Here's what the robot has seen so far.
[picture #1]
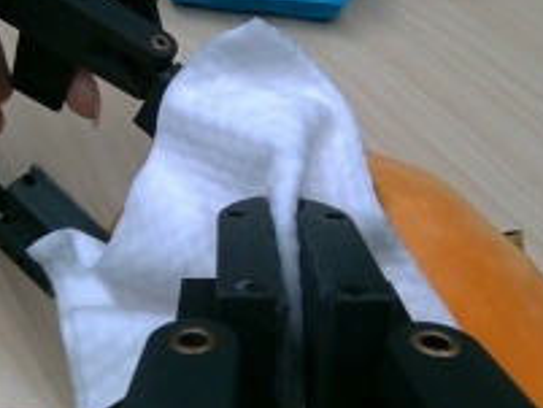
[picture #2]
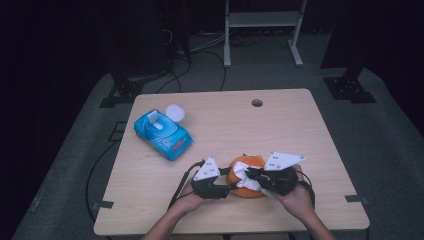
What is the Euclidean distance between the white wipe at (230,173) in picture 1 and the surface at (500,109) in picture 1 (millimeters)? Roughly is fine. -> 235
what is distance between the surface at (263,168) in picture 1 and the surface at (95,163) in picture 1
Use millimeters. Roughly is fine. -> 163
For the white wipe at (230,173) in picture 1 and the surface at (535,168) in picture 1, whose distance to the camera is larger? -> surface at (535,168) in picture 1
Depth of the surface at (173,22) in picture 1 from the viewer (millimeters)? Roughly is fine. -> 346
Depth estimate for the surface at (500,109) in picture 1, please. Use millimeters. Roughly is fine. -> 322
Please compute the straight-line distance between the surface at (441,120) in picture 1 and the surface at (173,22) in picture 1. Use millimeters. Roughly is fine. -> 163
